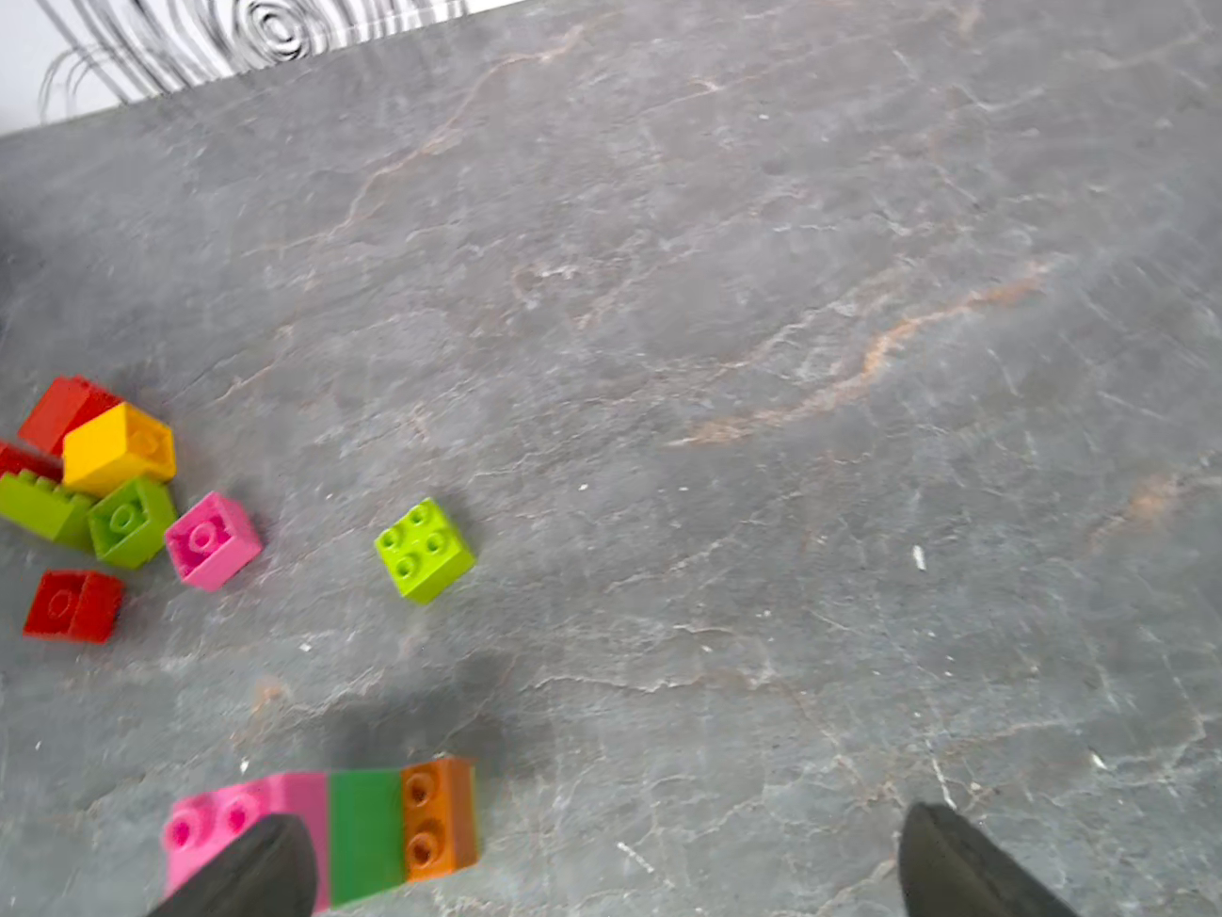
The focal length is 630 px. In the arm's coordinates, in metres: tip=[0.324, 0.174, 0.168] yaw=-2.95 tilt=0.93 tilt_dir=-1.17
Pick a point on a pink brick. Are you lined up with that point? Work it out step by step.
Pink brick: pixel (214, 543)
Going straight down, the gripper lands at: (725, 814)
Error right in the image ≈ -0.238 m
Error up in the image ≈ 0.108 m
Image right, in the arm's axes = (cos(yaw), sin(yaw)) = (cos(-2.95), sin(-2.95)) = (-0.982, -0.190)
Image up, in the arm's axes = (-sin(yaw), cos(yaw)) = (0.190, -0.982)
Move = error right × image right + error up × image up = -0.238 × (-0.982, -0.190) + 0.108 × (0.190, -0.982) = (0.254, -0.061) m
Goal = tip + move = (0.324, 0.174) + (0.254, -0.061) = (0.578, 0.113) m
Length of the move = √(0.254² + (-0.061)²) = 0.261 m
Lined up (within 0.02 m)? 0.261 ≥ 0.02, so no
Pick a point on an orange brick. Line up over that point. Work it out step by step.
Orange brick: pixel (440, 782)
Going straight down, the gripper lands at: (725, 814)
Error right in the image ≈ -0.085 m
Error up in the image ≈ 0.008 m
Image right, in the arm's axes = (cos(yaw), sin(yaw)) = (cos(-2.95), sin(-2.95)) = (-0.982, -0.190)
Image up, in the arm's axes = (-sin(yaw), cos(yaw)) = (0.190, -0.982)
Move = error right × image right + error up × image up = -0.085 × (-0.982, -0.190) + 0.008 × (0.190, -0.982) = (0.085, 0.008) m
Goal = tip + move = (0.324, 0.174) + (0.085, 0.008) = (0.409, 0.182) m
Length of the move = √(0.085² + 0.008²) = 0.085 m
Already lined up (within 0.02 m)? 0.085 ≥ 0.02, so no
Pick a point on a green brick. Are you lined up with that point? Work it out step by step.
Green brick: pixel (364, 791)
Going straight down, the gripper lands at: (725, 814)
Error right in the image ≈ -0.097 m
Error up in the image ≈ 0.006 m
Image right, in the arm's axes = (cos(yaw), sin(yaw)) = (cos(-2.95), sin(-2.95)) = (-0.982, -0.190)
Image up, in the arm's axes = (-sin(yaw), cos(yaw)) = (0.190, -0.982)
Move = error right × image right + error up × image up = -0.097 × (-0.982, -0.190) + 0.006 × (0.190, -0.982) = (0.096, 0.013) m
Goal = tip + move = (0.324, 0.174) + (0.096, 0.013) = (0.420, 0.187) m
Length of the move = √(0.096² + 0.013²) = 0.097 m
Lined up (within 0.02 m)? 0.097 ≥ 0.02, so no
